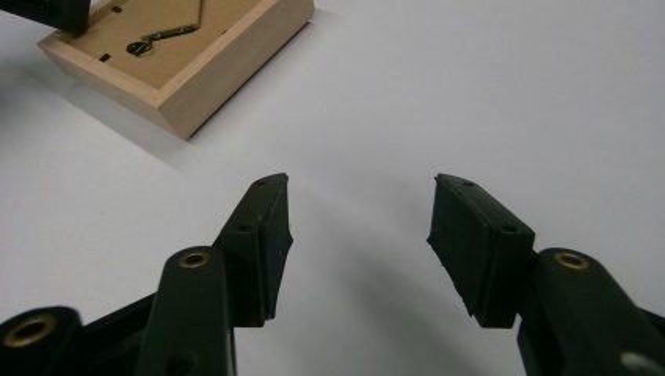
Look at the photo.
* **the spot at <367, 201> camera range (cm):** 15.2
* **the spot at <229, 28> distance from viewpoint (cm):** 18.0
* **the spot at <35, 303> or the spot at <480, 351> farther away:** spot at <35, 303>
